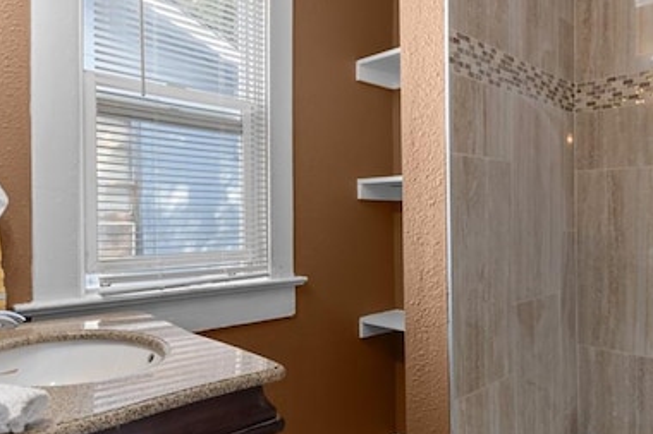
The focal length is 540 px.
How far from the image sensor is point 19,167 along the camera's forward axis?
60.0 inches

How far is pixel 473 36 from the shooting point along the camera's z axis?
1.37 meters

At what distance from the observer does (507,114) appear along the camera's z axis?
1494mm

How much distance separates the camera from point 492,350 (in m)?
1.42

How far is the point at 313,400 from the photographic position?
2.21 m

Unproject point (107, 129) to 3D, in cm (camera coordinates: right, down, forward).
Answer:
(-68, -27, 173)

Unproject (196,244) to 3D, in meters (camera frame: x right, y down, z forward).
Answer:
(-0.45, 0.10, 1.92)

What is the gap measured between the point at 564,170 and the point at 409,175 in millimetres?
737

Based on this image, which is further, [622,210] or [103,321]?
[622,210]

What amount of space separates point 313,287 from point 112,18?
120 centimetres

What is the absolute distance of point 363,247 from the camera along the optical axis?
7.93 feet

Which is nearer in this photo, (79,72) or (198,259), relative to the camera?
(79,72)

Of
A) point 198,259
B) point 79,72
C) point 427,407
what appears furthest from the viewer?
point 198,259

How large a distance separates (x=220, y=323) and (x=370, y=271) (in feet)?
2.59

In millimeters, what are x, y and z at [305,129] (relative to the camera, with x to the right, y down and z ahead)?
(-82, -351, 2185)

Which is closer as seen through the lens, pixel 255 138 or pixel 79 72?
pixel 79 72

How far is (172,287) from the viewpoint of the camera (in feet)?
5.97

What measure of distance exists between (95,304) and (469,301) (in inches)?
42.6

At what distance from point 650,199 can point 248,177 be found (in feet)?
4.57

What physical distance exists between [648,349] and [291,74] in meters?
1.61

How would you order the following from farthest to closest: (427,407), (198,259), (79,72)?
(198,259) > (79,72) > (427,407)

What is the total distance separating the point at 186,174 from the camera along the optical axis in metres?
1.90

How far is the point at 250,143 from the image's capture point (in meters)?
2.05
